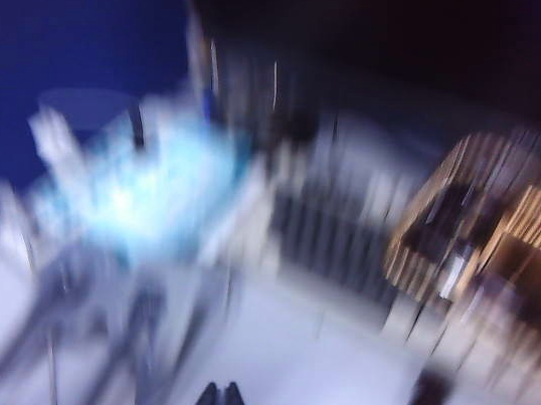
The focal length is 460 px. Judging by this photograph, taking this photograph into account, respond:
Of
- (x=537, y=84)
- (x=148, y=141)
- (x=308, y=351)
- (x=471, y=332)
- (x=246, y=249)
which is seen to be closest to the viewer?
(x=537, y=84)

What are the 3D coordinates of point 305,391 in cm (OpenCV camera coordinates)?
(3.3, 17.9, 43.3)

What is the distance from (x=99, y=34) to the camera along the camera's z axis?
59.9 cm

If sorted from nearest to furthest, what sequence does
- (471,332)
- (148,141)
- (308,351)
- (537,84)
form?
(537,84)
(471,332)
(308,351)
(148,141)

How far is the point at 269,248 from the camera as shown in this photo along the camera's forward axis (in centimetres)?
51.0

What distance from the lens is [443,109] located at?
344mm

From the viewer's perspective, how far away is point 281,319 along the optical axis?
19.22 inches

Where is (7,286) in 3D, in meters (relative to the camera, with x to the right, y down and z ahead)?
(-0.336, 0.108, 0.582)

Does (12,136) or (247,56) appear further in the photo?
(12,136)

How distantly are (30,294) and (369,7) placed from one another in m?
0.496

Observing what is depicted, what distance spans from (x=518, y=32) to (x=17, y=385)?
547 millimetres

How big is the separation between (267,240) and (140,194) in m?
0.190

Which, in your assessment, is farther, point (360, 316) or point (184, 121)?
point (184, 121)

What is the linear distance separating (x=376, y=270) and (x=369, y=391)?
0.112 meters

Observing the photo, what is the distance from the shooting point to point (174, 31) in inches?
27.32

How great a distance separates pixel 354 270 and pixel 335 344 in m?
0.076

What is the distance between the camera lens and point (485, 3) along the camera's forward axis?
10.83 inches

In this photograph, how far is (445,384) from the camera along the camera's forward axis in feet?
1.325

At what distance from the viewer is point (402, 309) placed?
429 millimetres

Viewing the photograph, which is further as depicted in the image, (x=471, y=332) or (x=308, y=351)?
(x=308, y=351)

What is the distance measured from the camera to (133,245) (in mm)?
540

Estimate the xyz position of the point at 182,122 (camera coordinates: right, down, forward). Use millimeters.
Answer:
(-130, -119, 677)

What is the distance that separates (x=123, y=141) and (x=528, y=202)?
0.519 meters
